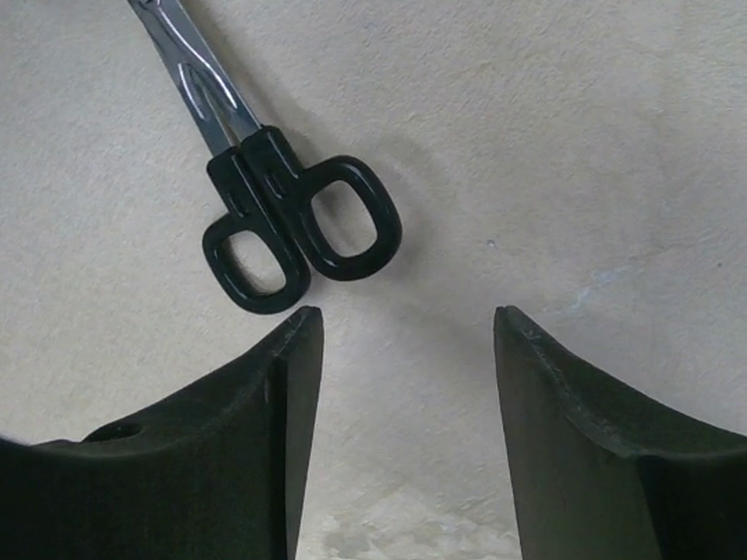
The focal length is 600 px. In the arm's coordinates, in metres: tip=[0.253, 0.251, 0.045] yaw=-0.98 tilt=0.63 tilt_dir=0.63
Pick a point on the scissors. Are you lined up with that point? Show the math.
Scissors: at (275, 211)
Where the gripper would land, going straight down: (413, 274)
Offset right in the image ≈ -0.040 m
Offset up in the image ≈ 0.021 m
Image right, in the arm's axes = (cos(yaw), sin(yaw)) = (cos(-0.98), sin(-0.98)) = (0.557, -0.830)
Image up, in the arm's axes = (-sin(yaw), cos(yaw)) = (0.830, 0.557)
Move = offset right * image right + offset up * image up = -0.040 * (0.557, -0.830) + 0.021 * (0.830, 0.557) = (-0.005, 0.045) m
Target = tip + move = (0.253, 0.251) + (-0.005, 0.045) = (0.248, 0.296) m
Distance to move = sqrt((-0.005)^2 + 0.045^2) = 0.045 m
Lined up (within 0.02 m)? 0.045 >= 0.02, so no
